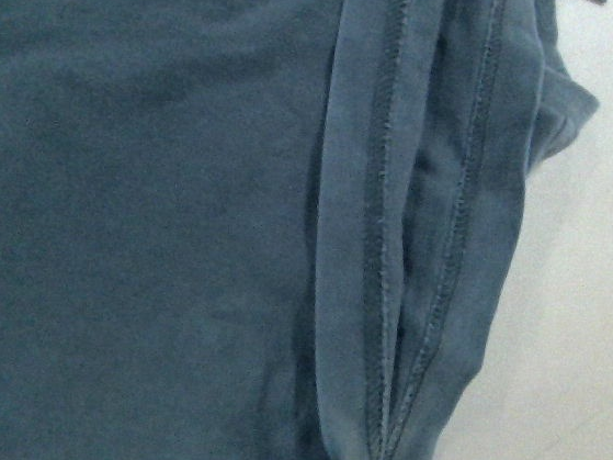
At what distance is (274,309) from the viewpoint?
0.166 m

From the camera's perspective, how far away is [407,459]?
166mm

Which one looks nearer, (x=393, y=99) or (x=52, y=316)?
(x=52, y=316)

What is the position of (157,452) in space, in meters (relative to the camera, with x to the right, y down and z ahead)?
(-0.045, 0.067, 0.153)

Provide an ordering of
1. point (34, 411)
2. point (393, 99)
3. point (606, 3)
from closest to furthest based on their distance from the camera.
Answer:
point (34, 411) < point (393, 99) < point (606, 3)

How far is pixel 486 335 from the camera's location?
174 millimetres

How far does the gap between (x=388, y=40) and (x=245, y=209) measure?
7.8 cm

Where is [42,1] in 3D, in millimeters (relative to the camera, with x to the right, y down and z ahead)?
(-86, -74, 163)

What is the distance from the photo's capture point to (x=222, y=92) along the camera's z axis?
17.1cm

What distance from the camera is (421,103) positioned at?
17.6cm

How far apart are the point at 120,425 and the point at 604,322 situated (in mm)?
177

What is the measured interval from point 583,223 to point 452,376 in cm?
8.2

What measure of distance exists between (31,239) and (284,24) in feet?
0.360

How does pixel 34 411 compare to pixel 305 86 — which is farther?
pixel 305 86

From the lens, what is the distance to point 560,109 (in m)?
0.180

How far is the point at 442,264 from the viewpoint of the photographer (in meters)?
0.169

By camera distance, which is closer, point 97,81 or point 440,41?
point 97,81

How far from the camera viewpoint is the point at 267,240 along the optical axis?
169mm

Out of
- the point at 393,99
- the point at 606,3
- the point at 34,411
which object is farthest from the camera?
the point at 606,3

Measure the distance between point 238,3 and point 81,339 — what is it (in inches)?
4.80

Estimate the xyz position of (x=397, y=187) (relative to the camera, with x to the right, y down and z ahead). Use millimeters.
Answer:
(30, -14, 170)

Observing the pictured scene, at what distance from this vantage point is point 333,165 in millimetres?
171

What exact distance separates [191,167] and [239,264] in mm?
36
